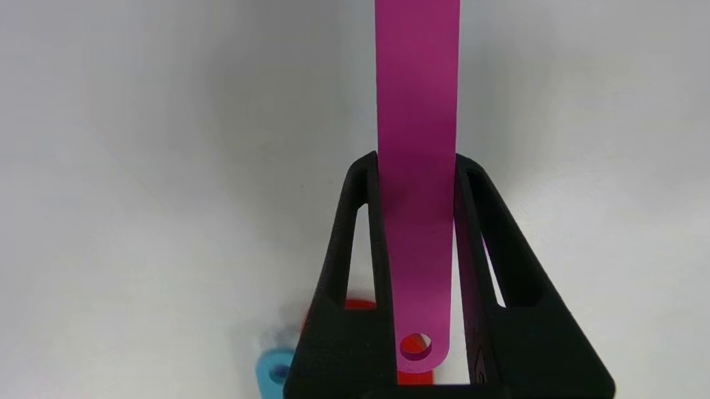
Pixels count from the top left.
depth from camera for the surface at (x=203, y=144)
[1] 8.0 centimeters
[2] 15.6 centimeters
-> [2] 15.6 centimeters
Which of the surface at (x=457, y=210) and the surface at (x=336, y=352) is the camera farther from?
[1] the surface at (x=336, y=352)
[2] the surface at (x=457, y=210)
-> [2] the surface at (x=457, y=210)
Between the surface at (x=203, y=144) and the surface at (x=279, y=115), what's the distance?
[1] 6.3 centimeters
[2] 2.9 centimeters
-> [2] 2.9 centimeters
